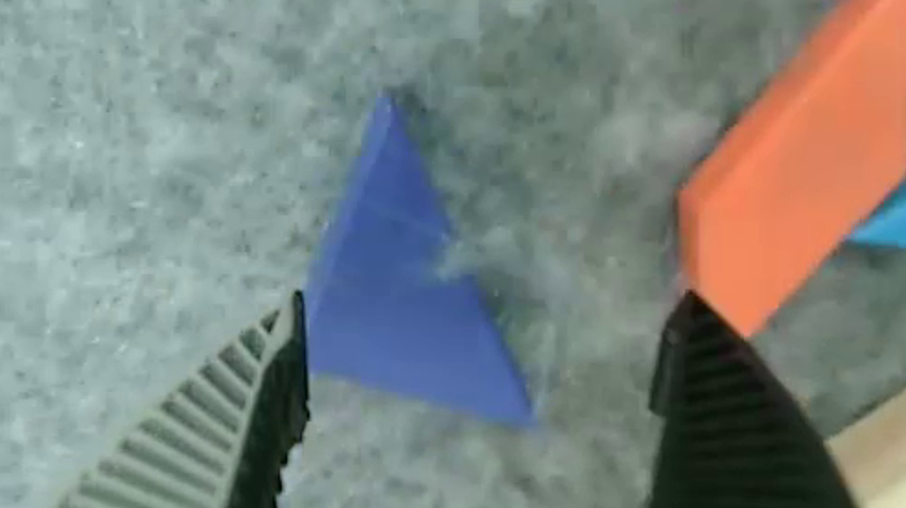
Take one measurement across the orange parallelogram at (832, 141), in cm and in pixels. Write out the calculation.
True size: about 2.7 cm
Edge pixels: (768, 85), (892, 193)
Apparent size = sqrt((892 - 768)^2 + (193 - 85)^2) = 164 px
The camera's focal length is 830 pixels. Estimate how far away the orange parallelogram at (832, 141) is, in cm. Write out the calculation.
Distance = focal length * true size / apparent size = 830 * 2.7 / 164 = 13.7 cm
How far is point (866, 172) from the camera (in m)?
0.132
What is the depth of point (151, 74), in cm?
12.9
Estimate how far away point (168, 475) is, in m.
0.090
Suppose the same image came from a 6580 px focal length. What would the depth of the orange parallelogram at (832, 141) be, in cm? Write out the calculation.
Distance = focal length * true size / apparent size = 6580 * 2.7 / 164 = 108.3 cm
